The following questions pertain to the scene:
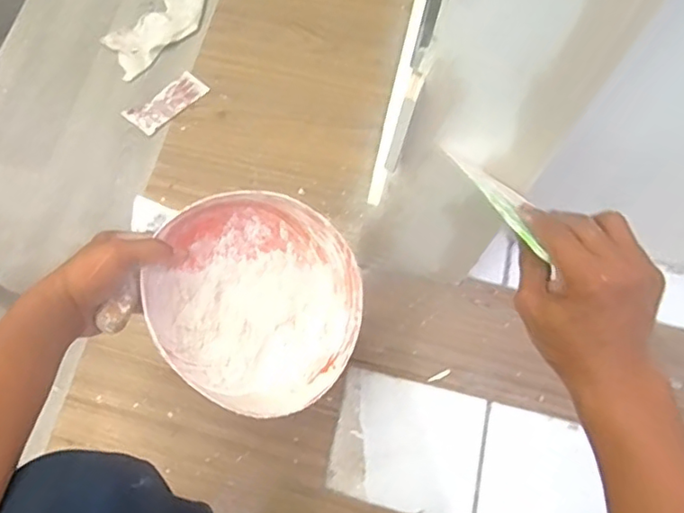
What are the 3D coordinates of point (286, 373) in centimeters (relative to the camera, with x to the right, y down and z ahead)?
(-5.6, 11.9, 59.6)

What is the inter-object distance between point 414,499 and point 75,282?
18.03 inches

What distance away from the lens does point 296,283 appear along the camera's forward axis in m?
0.63

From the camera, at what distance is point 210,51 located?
0.90m

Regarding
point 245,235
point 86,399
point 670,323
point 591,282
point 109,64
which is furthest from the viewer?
point 109,64

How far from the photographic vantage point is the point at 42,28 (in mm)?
898

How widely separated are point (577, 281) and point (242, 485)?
468 millimetres

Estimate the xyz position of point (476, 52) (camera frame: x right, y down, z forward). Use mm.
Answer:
(88, -134, 397)

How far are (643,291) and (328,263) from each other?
31.7cm

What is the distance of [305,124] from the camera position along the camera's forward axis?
0.87 metres

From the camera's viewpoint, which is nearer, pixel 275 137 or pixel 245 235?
pixel 245 235

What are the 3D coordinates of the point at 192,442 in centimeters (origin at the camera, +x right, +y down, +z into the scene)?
(-18.0, 22.3, 70.1)

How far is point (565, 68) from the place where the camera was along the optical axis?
397 millimetres

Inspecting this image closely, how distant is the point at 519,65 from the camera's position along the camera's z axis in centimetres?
40.1

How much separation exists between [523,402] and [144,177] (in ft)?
1.91

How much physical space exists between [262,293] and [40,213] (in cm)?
37.9

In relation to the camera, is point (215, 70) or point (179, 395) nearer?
point (179, 395)

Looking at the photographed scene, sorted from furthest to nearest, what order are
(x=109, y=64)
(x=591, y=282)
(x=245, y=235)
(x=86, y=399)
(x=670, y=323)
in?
(x=109, y=64)
(x=670, y=323)
(x=86, y=399)
(x=245, y=235)
(x=591, y=282)

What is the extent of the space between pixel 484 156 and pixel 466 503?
420mm

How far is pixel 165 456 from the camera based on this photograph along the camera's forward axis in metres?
0.69

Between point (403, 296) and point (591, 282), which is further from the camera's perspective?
point (403, 296)

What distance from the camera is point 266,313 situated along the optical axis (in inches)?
23.96

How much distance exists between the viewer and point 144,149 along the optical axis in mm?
834
